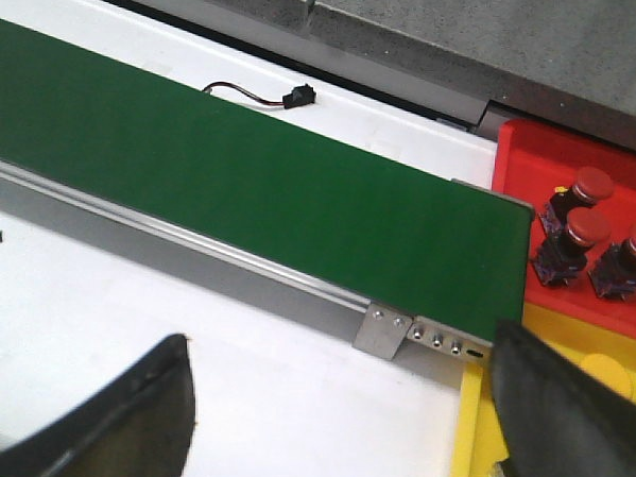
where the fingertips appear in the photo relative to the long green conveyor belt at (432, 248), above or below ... below
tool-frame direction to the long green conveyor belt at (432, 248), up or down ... down
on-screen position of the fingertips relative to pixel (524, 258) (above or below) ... below
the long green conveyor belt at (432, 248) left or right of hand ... right
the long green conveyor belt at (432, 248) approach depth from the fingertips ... 28.5 centimeters
